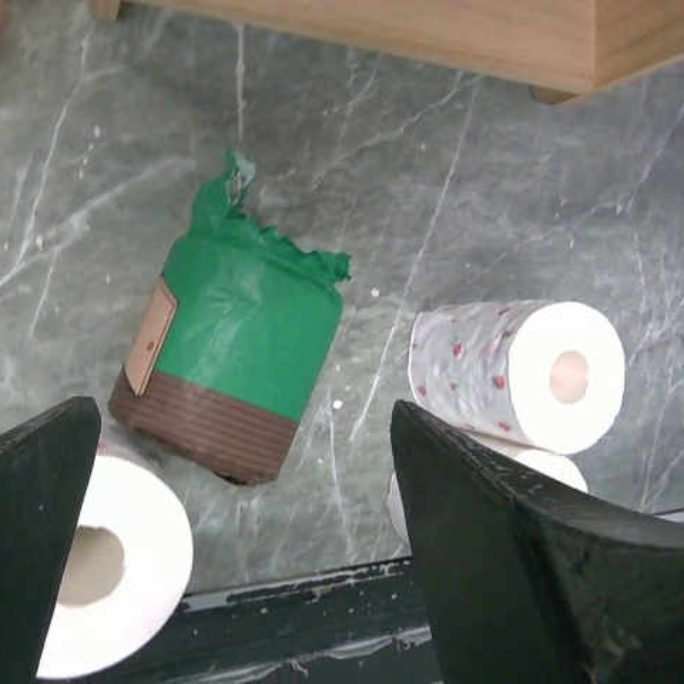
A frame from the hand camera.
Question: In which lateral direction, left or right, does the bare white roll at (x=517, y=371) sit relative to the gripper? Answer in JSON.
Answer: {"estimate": "right"}

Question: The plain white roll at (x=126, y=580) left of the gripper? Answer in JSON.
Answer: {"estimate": true}

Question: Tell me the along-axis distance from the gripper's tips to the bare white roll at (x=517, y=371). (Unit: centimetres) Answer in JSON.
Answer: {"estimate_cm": 14.1}

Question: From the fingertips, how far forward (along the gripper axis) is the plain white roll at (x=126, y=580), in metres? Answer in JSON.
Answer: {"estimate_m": 0.005}

